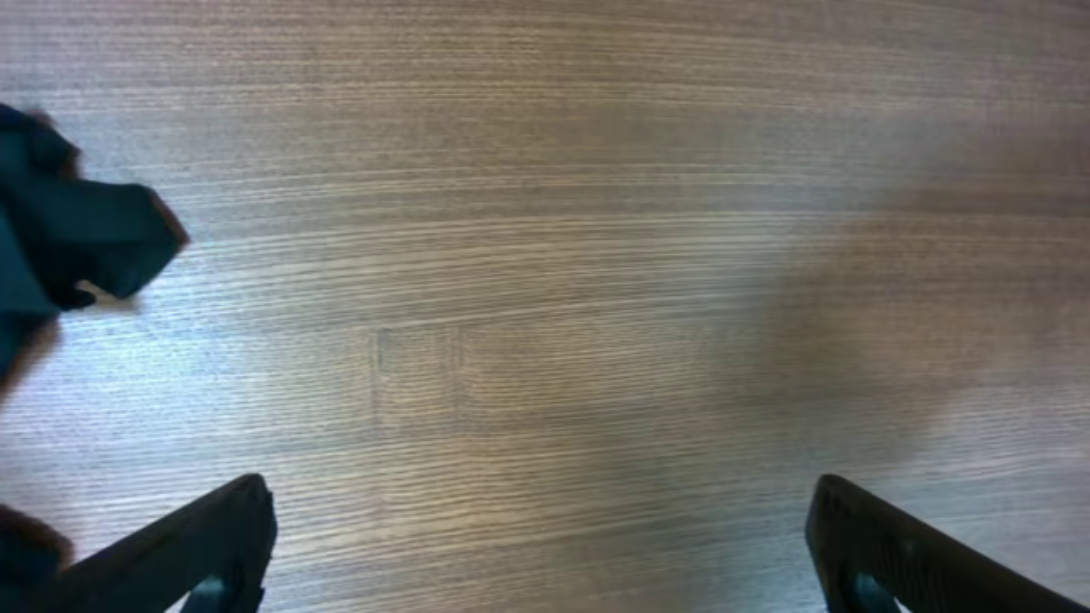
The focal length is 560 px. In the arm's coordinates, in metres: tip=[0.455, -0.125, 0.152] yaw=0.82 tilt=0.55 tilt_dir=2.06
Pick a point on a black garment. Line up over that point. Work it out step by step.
Black garment: pixel (86, 230)
Going straight down, the gripper lands at: (475, 400)
Offset right in the image ≈ -0.151 m
Offset up in the image ≈ 0.068 m
Image right, in the arm's axes = (cos(yaw), sin(yaw)) = (cos(0.82), sin(0.82)) = (0.682, 0.731)
Image up, in the arm's axes = (-sin(yaw), cos(yaw)) = (-0.731, 0.682)
Move = offset right · image right + offset up · image up = -0.151 · (0.682, 0.731) + 0.068 · (-0.731, 0.682) = (-0.153, -0.064) m
Goal = tip + move = (0.455, -0.125) + (-0.153, -0.064) = (0.302, -0.189) m
Length of the move = √((-0.153)² + (-0.064)²) = 0.166 m
Lined up before the move (within 0.02 m)? 0.166 ≥ 0.02, so no
